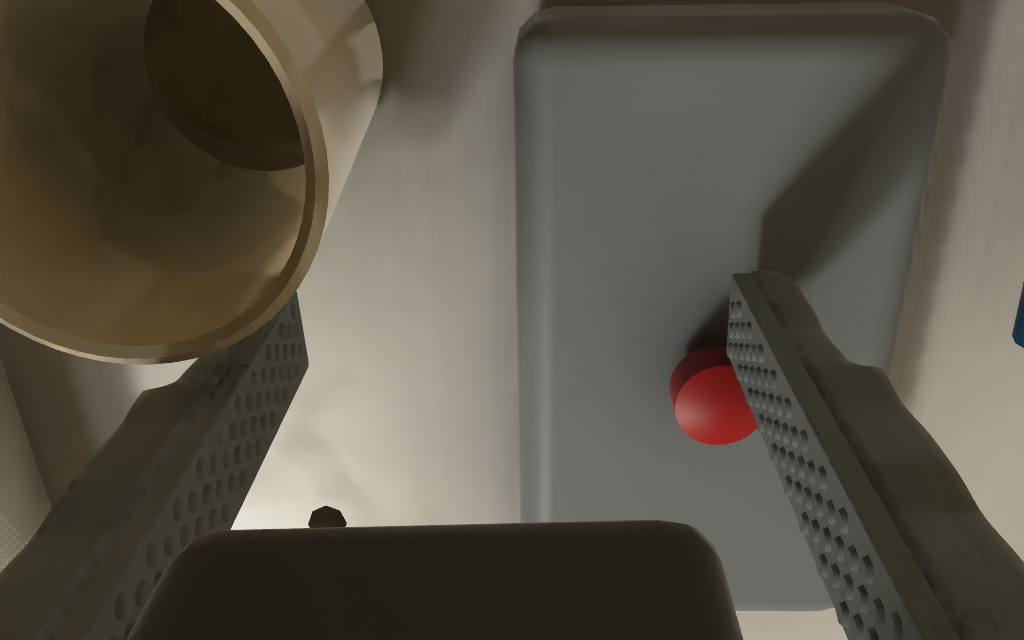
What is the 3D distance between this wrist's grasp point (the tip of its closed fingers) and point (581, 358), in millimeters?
21

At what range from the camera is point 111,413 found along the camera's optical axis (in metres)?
0.226

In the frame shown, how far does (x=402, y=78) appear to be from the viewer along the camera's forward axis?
18.8 centimetres

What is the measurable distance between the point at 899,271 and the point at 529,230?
2.87 inches

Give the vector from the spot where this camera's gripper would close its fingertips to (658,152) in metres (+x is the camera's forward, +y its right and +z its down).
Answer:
(-0.006, 0.027, -0.031)

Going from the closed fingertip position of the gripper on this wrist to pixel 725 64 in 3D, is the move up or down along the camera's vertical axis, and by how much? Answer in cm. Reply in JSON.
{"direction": "up", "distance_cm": 4.5}

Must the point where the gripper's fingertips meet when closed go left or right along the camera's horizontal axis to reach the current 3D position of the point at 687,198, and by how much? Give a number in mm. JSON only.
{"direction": "right", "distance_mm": 33}

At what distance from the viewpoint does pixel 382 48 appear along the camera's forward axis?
0.607 ft

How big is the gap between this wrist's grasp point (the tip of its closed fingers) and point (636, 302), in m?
0.026

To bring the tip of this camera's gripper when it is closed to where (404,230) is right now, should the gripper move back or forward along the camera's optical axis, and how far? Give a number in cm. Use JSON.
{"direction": "forward", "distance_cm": 3.4}

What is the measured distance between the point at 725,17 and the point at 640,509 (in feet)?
0.346

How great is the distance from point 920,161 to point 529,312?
0.259 feet

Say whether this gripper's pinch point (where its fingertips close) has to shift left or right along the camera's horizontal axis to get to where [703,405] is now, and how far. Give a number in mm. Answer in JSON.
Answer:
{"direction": "right", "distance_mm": 36}

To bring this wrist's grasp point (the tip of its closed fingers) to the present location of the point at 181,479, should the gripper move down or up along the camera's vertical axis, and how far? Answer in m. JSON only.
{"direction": "down", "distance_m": 0.020}

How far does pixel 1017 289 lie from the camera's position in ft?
0.675

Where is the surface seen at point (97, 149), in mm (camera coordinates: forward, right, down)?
(158, -74, -31)

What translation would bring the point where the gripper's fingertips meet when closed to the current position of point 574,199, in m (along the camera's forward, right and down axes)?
(-0.001, 0.011, -0.023)

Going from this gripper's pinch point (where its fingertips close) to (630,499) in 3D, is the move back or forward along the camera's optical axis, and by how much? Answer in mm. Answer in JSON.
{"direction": "forward", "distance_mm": 29}

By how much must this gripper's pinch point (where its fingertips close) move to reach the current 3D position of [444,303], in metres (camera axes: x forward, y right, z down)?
(0.042, -0.016, -0.004)

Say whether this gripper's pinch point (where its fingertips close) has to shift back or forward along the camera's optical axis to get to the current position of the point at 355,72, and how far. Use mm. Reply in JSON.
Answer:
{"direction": "back", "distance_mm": 24}
